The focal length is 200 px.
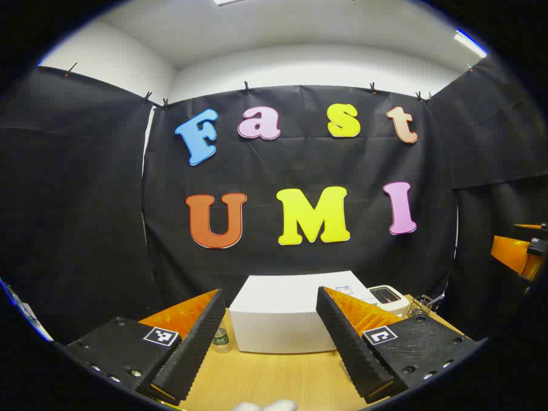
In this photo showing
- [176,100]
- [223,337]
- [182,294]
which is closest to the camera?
[223,337]

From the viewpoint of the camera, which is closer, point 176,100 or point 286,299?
point 286,299

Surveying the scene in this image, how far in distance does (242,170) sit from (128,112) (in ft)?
2.547

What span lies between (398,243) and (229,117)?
1.118 m

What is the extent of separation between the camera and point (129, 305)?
24.30 inches

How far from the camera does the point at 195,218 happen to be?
0.843m

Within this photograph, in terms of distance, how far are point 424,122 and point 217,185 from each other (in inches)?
49.21

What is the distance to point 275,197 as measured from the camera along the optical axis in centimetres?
85.7

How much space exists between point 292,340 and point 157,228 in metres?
0.811

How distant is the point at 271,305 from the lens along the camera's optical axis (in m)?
0.434

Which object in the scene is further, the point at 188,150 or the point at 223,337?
the point at 188,150

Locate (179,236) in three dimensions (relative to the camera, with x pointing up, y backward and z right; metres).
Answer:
(-0.168, -0.830, -0.451)

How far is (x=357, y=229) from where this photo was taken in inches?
32.32

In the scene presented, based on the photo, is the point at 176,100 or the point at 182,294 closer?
the point at 182,294

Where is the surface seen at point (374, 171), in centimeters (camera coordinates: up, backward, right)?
(19.0, -84.0, 49.3)

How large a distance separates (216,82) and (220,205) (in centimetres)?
98.6

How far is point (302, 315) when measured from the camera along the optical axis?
388mm

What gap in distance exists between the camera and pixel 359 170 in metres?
0.853

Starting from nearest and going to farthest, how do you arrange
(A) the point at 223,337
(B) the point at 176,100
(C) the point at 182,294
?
1. (A) the point at 223,337
2. (C) the point at 182,294
3. (B) the point at 176,100

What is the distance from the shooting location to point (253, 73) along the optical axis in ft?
3.328

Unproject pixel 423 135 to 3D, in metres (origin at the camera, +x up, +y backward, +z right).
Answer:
(0.452, -0.782, 0.852)

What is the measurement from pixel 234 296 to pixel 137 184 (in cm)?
78.1

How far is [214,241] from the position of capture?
2.729ft
